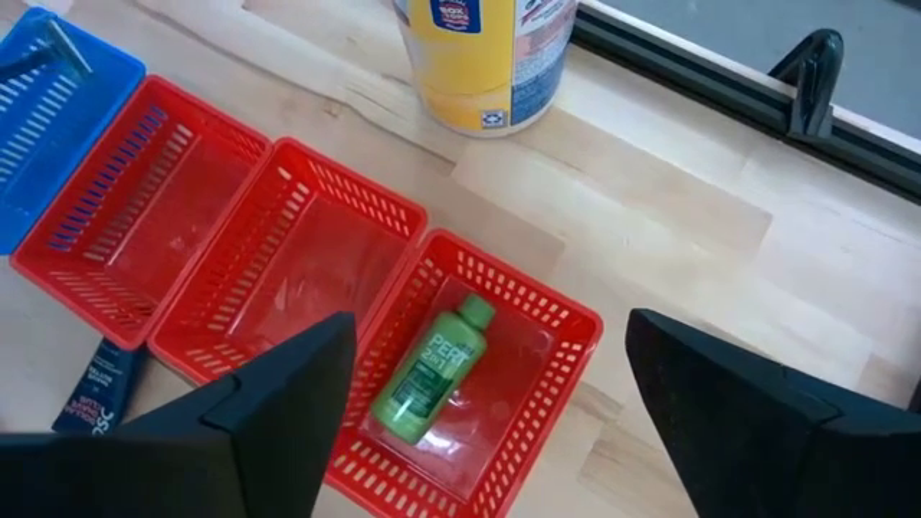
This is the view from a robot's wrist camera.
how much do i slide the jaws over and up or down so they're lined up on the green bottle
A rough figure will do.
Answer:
left 3 centimetres / down 11 centimetres
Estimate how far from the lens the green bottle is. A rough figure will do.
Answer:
approx. 29 centimetres
